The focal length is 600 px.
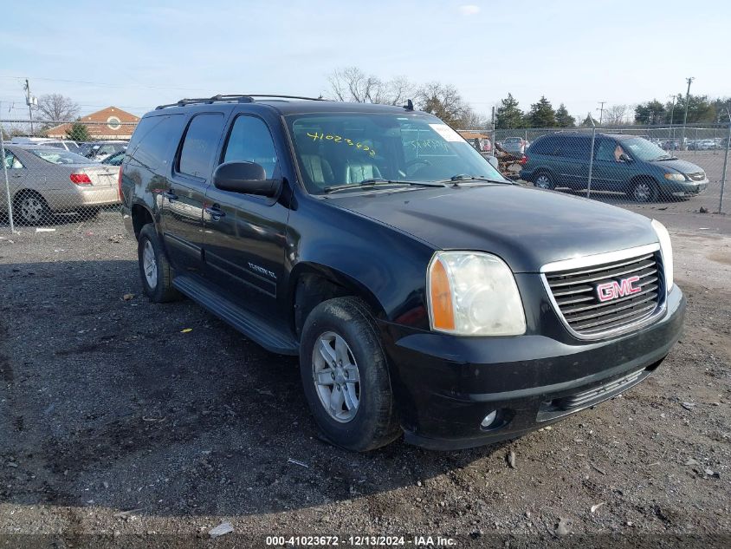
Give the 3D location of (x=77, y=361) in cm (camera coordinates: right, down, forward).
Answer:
(-225, 68, 464)

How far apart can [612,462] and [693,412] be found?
0.94 meters

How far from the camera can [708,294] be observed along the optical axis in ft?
21.0

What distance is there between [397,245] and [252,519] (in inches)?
56.9

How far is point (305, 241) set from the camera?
11.2ft

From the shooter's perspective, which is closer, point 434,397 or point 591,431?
point 434,397

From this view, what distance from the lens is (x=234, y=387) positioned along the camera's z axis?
4.16 m

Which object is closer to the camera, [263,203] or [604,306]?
[604,306]

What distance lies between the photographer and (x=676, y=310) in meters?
3.31

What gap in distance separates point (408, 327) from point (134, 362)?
110 inches

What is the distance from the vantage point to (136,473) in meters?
3.10

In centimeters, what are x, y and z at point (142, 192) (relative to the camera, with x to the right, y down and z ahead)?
(-224, -83, 599)

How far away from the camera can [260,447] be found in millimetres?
3363

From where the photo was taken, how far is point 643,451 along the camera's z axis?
331 cm

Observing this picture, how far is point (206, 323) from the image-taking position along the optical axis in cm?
553

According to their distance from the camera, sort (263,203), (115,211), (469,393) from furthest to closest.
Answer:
1. (115,211)
2. (263,203)
3. (469,393)

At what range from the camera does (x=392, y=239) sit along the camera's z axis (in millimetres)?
2914

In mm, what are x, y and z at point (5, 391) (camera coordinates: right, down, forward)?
(-2490, 809, 4115)

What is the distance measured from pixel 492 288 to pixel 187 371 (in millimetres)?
2661

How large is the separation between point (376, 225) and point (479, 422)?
1.09 m

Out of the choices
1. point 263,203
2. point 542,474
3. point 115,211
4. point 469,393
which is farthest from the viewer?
point 115,211

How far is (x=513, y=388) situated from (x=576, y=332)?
43 centimetres

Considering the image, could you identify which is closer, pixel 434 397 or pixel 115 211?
pixel 434 397
